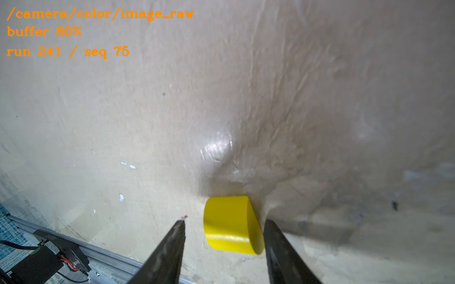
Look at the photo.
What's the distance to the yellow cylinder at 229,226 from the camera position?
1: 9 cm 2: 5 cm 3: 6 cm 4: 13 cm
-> 1
